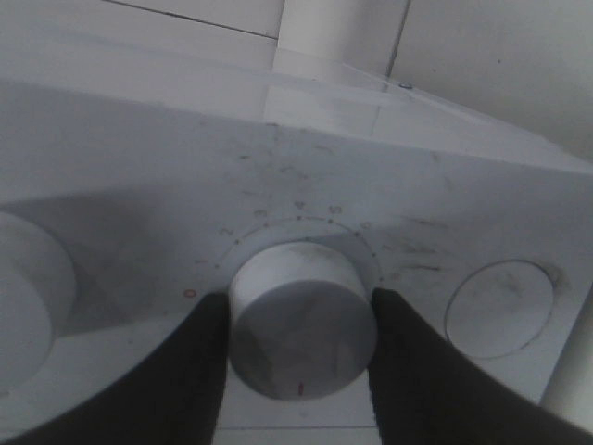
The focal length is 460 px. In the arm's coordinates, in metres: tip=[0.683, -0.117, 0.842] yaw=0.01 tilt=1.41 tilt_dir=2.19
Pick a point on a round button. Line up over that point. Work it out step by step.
Round button: at (506, 311)
Going straight down, the gripper lands at: (297, 324)
Error right in the picture: about 0.002 m
Error up in the picture: about 0.010 m
Picture right, in the arm's axes = (cos(yaw), sin(yaw)) = (cos(0.01), sin(0.01)) = (1.000, 0.010)
Picture up, in the arm's axes = (-sin(yaw), cos(yaw)) = (-0.010, 1.000)
Move = error right * picture right + error up * picture up = 0.002 * (1.000, 0.010) + 0.010 * (-0.010, 1.000) = (0.002, 0.010) m
Goal = tip + move = (0.683, -0.117) + (0.002, 0.010) = (0.685, -0.107) m
Distance to move = sqrt(0.002^2 + 0.010^2) = 0.010 m
Already lined up (within 0.02 m)? 0.010 < 0.02, so yes
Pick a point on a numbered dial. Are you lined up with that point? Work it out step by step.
Numbered dial: at (301, 279)
Going straight down, the gripper lands at: (297, 324)
Error right in the picture: about 0.021 m
Error up in the picture: about 0.003 m
Picture right, in the arm's axes = (cos(yaw), sin(yaw)) = (cos(0.01), sin(0.01)) = (1.000, 0.010)
Picture up, in the arm's axes = (-sin(yaw), cos(yaw)) = (-0.010, 1.000)
Move = error right * picture right + error up * picture up = 0.021 * (1.000, 0.010) + 0.003 * (-0.010, 1.000) = (0.021, 0.003) m
Goal = tip + move = (0.683, -0.117) + (0.021, 0.003) = (0.704, -0.114) m
Distance to move = sqrt(0.021^2 + 0.003^2) = 0.021 m
Lined up (within 0.02 m)? 0.021 >= 0.02, so no
